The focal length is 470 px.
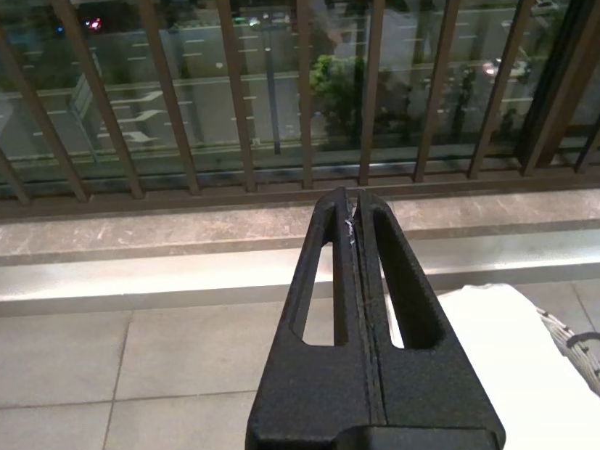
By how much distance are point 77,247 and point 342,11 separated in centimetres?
73.6

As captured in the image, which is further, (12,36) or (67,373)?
(67,373)

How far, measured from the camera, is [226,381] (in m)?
1.122

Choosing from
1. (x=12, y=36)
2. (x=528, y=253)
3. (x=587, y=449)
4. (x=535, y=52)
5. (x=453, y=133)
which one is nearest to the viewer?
(x=587, y=449)

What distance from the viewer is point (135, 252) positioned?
105.5 centimetres

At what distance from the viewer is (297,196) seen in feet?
3.539

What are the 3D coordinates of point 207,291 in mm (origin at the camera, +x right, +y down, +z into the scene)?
(-234, 166, 1206)

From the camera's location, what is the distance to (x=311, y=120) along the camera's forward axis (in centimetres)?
96.7

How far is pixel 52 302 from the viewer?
3.970 ft

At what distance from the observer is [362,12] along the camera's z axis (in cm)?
80.3

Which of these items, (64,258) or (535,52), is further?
(64,258)

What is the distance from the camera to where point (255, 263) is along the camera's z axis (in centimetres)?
114.9

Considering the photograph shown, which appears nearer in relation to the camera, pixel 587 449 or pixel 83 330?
pixel 587 449

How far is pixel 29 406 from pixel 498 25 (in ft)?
4.175

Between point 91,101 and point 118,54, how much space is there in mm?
124

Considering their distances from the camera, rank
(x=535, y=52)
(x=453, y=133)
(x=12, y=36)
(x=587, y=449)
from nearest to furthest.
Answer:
(x=587, y=449) → (x=12, y=36) → (x=535, y=52) → (x=453, y=133)

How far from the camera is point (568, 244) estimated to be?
3.807 feet

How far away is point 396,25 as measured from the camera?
82.5 cm

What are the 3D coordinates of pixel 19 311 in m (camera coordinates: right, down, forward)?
(-0.720, 0.220, 1.228)

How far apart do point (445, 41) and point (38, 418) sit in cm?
116.7

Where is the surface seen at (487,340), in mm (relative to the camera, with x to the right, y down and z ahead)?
(323, 197, 809)

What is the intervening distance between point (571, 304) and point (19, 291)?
139.7cm

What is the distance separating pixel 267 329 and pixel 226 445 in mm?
285
